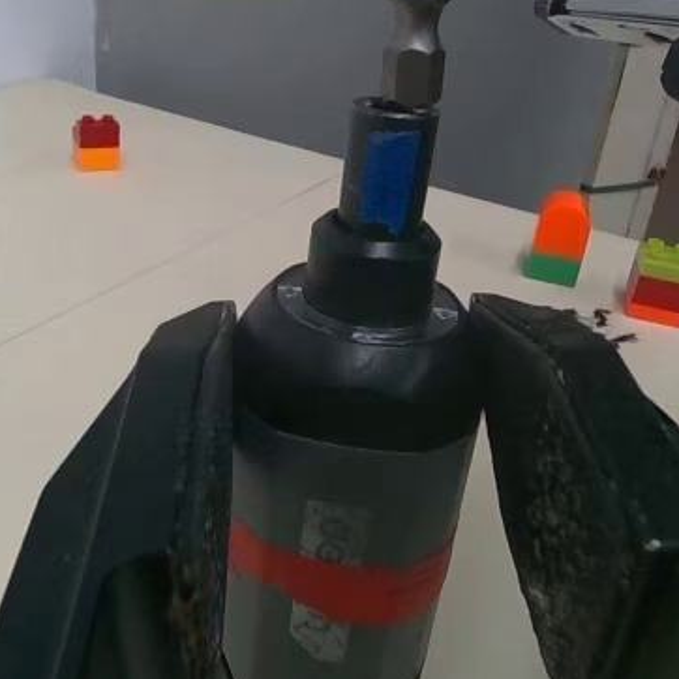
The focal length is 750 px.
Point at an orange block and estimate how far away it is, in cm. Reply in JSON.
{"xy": [561, 235], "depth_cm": 46.5}
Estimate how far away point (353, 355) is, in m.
0.088
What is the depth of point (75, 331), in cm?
38.0
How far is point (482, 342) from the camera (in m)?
0.094
